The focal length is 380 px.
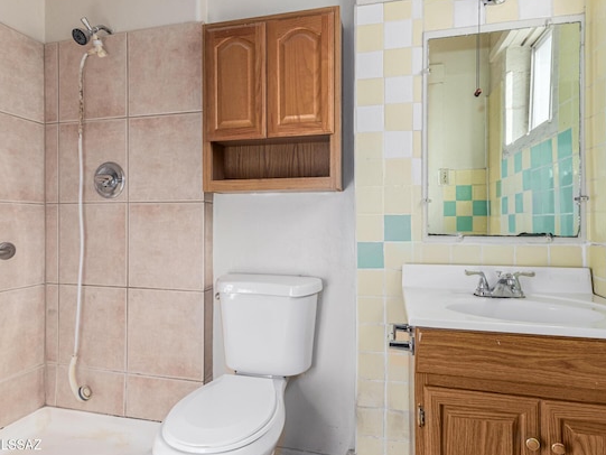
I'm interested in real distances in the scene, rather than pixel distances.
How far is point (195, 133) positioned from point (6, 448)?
5.04 ft

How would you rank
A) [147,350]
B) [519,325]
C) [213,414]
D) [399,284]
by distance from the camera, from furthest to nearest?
[147,350], [399,284], [213,414], [519,325]

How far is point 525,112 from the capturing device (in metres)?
1.35

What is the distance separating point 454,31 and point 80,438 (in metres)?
2.30

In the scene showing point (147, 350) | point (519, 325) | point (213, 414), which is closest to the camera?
point (519, 325)

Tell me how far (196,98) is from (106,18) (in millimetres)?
612

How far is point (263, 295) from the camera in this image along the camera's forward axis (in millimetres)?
1481

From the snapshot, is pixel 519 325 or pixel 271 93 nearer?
pixel 519 325

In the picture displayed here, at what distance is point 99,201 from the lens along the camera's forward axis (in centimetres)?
178

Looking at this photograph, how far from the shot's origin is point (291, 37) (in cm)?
144

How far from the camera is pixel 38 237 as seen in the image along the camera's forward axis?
1819 millimetres

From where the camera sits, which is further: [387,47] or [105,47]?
[105,47]

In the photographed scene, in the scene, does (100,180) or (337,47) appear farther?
(100,180)

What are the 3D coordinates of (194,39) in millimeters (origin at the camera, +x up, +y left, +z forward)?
(825, 477, 1673)

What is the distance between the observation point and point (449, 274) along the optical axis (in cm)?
135

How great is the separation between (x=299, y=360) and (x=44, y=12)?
2.03 meters

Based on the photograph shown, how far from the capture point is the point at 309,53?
4.68ft

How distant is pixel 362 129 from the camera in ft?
4.73

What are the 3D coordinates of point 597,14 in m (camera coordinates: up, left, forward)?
(0.69, -0.96, 1.23)

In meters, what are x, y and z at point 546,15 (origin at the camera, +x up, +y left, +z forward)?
(0.73, -0.84, 1.31)

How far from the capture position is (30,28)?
5.84ft

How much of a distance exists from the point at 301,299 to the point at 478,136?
0.89 m

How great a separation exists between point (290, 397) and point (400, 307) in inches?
25.6
